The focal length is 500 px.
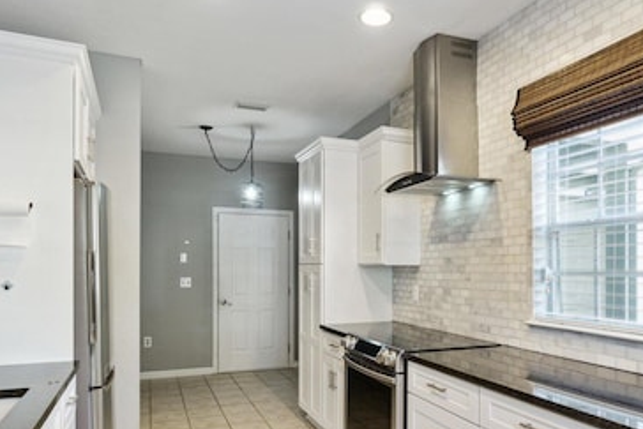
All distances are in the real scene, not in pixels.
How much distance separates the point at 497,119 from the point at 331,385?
87.1 inches

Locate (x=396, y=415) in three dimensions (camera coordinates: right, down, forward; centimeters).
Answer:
(40, 105, 253)

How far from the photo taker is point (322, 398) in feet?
12.7

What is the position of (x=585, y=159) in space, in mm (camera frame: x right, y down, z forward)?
(1265, -258, 2332)

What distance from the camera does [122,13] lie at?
301 centimetres

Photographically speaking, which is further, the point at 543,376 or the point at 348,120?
the point at 348,120

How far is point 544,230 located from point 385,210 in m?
1.36

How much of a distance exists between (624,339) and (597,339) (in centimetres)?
14

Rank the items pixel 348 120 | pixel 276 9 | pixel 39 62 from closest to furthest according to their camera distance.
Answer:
pixel 39 62, pixel 276 9, pixel 348 120

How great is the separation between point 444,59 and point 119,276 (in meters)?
2.53

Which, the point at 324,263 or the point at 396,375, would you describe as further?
the point at 324,263

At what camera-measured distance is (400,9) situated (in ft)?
9.28

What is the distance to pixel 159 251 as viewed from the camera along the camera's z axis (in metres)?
6.33

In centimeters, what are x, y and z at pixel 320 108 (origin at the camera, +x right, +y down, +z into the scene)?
(2, -94, 468)

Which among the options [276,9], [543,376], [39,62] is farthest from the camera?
[276,9]

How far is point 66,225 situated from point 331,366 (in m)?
2.08

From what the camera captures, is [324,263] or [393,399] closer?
[393,399]

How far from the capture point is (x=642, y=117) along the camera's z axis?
204 centimetres

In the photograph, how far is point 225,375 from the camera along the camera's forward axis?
246 inches

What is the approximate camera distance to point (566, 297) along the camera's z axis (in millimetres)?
2376

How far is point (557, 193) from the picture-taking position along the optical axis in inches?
98.1

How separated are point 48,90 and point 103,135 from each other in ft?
3.70

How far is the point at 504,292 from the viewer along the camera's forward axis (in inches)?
107
